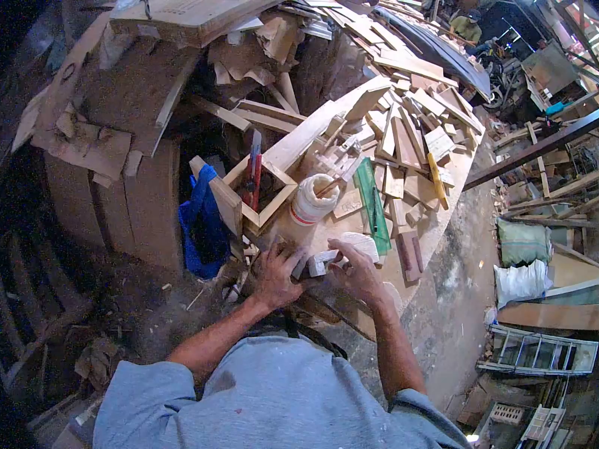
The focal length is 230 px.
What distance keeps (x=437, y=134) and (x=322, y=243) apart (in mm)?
554

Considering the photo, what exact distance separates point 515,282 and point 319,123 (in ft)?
8.191

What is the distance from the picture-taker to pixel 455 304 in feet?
5.200

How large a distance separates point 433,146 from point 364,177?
314 mm

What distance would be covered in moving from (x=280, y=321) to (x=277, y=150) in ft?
1.188

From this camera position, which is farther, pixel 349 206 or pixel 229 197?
pixel 349 206

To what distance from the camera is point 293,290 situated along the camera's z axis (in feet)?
1.440

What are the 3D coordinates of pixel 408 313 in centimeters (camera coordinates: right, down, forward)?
(82.3, 68.3, 151.9)

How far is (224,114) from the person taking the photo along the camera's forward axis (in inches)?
27.39

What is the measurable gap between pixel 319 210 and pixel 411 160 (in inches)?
13.81

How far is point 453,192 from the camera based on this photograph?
2.155 feet

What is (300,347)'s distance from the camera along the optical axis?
1.249 feet

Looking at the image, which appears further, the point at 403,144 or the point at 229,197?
the point at 403,144

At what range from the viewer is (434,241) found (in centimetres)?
59.7

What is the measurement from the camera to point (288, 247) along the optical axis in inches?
18.33

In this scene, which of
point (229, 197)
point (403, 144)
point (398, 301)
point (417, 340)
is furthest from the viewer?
point (417, 340)

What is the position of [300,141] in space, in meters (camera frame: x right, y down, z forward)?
(0.000, -0.183, 0.484)

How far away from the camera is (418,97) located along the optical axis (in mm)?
1672

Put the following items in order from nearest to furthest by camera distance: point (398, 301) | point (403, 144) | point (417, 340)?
point (398, 301) < point (403, 144) < point (417, 340)

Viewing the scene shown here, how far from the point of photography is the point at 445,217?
0.625 metres

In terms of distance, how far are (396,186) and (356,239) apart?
20.2cm

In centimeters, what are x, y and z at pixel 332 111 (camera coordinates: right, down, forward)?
(7.7, -28.0, 51.4)

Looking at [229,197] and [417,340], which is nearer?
[229,197]
